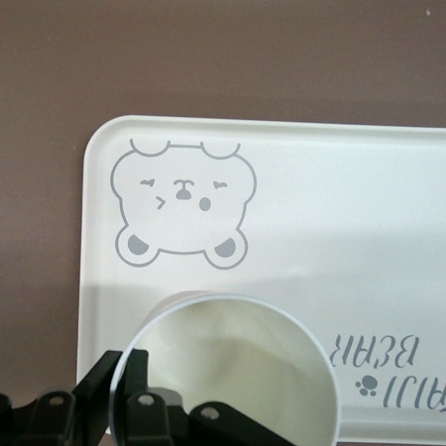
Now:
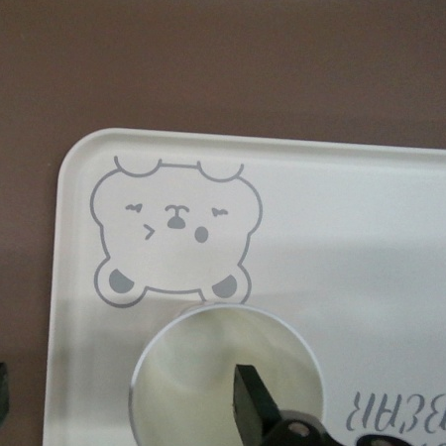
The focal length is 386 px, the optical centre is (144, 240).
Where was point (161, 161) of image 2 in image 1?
[169, 142]
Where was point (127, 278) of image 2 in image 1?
[143, 241]
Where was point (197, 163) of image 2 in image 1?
[200, 143]
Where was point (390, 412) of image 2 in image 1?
[366, 351]
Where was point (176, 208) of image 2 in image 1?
[183, 182]
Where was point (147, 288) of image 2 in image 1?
[160, 250]
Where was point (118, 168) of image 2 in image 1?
[133, 149]
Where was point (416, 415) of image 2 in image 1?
[388, 353]
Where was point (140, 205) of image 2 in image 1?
[152, 180]
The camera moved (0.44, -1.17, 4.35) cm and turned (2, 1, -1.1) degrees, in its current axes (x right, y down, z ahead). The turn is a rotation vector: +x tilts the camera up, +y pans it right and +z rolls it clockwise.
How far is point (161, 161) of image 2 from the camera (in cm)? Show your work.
Same point in image 1: (169, 142)
Lens distortion: small
With the camera's turn undone = (169, 142) rotated by (-2, -1, 1.1) degrees = (164, 157)
Shift in y = 157 - 161 = -4 px, too small to triangulate
Depth by eye ~ 23.2 cm
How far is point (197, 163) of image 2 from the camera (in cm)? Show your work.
Same point in image 1: (200, 143)
Lens distortion: small
With the camera's turn undone = (200, 143) rotated by (-2, -1, 1.1) degrees = (194, 158)
Shift in y = 158 - 163 = -5 px, too small to triangulate
Depth by eye ~ 23.3 cm
